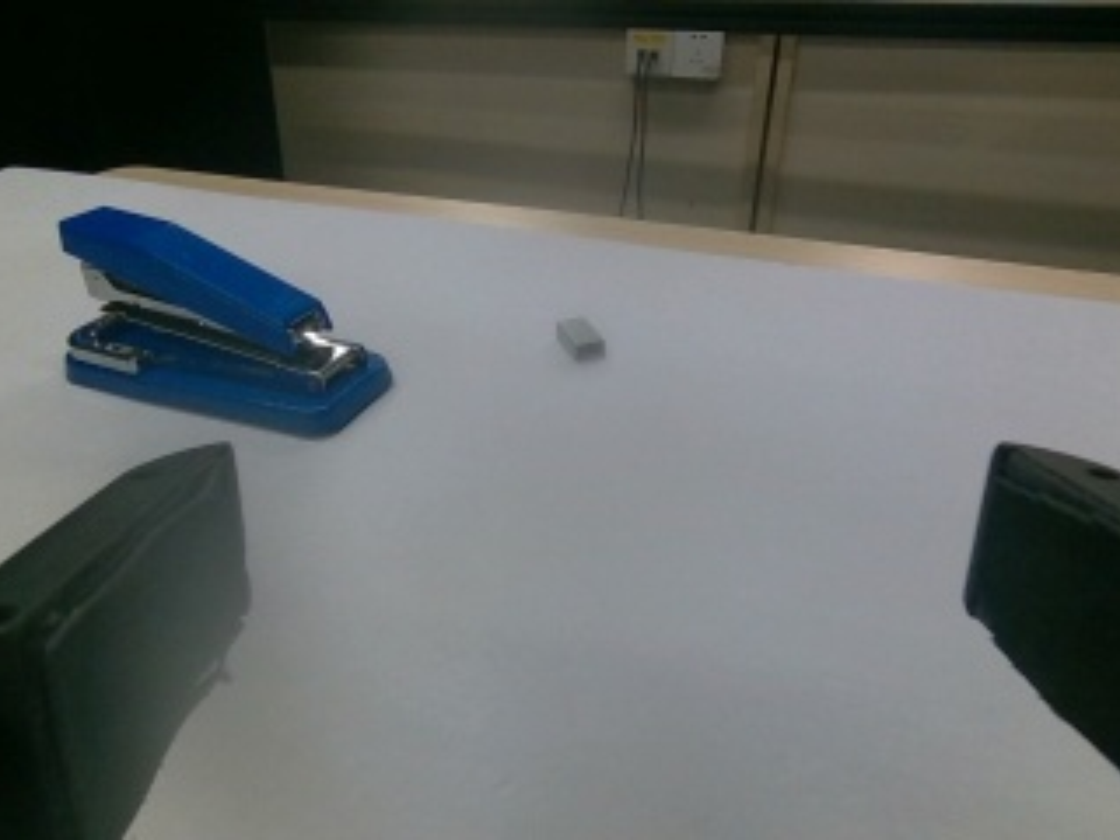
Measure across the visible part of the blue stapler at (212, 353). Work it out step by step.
Physical span ≈ 5.9 cm
Opposite edges: (198, 410), (237, 257)
Apparent span = √((237 − 198)² + (410 − 257)²) = 158 px
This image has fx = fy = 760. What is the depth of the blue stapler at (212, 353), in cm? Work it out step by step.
Depth = focal length × physical span ÷ apparent span = 760 × 5.9 ÷ 158 = 28.4 cm
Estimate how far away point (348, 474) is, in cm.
25.1
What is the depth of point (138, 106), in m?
1.061
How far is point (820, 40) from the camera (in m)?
1.287
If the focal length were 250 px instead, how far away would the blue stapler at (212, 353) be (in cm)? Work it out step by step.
Depth = focal length × physical span ÷ apparent span = 250 × 5.9 ÷ 158 = 9.3 cm
